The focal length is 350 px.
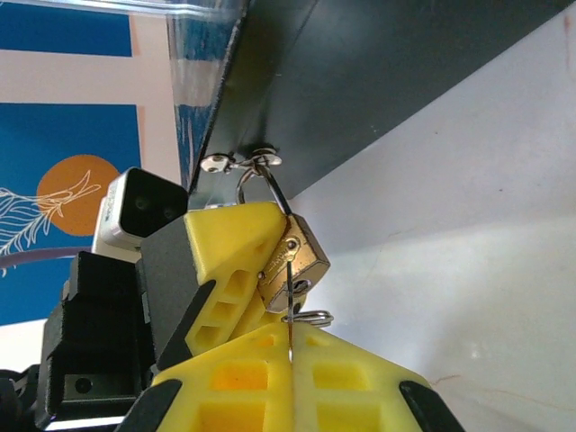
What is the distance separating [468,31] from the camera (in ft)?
0.32

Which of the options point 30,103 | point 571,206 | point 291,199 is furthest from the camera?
point 30,103

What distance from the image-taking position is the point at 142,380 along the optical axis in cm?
13.7

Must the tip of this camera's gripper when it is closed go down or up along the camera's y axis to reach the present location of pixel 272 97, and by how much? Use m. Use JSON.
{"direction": "up", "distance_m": 0.072}

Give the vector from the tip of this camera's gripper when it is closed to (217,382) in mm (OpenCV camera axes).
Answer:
(-15, 0, -23)

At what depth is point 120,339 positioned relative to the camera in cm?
14.4

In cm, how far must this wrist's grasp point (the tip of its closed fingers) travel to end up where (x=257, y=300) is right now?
4.9

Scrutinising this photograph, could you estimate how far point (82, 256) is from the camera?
15.5 cm

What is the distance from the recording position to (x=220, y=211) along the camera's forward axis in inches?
5.48

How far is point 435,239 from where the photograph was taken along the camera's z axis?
14.4 cm

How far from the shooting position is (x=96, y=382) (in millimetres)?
133

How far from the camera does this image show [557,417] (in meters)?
0.10

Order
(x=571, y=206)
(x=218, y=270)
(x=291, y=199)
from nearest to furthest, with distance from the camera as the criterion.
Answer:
(x=571, y=206) → (x=218, y=270) → (x=291, y=199)

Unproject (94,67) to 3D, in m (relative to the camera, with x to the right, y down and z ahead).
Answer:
(-0.398, -0.307, 0.726)

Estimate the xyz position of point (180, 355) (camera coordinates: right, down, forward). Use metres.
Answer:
(-0.039, 0.051, 0.128)

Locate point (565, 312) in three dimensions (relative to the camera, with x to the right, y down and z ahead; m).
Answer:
(0.079, 0.027, 0.099)

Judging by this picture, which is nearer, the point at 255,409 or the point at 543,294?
the point at 255,409

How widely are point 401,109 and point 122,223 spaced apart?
147 millimetres

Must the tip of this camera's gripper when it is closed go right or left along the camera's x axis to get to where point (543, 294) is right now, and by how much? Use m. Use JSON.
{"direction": "right", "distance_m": 0.075}

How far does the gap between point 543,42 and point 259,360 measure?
113 mm

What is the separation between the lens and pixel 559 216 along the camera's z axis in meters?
0.10

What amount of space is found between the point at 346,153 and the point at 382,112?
49mm

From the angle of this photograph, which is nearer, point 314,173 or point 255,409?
point 255,409

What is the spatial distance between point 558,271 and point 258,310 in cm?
10.1

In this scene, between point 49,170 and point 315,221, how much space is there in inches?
25.23

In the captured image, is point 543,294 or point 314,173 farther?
point 314,173
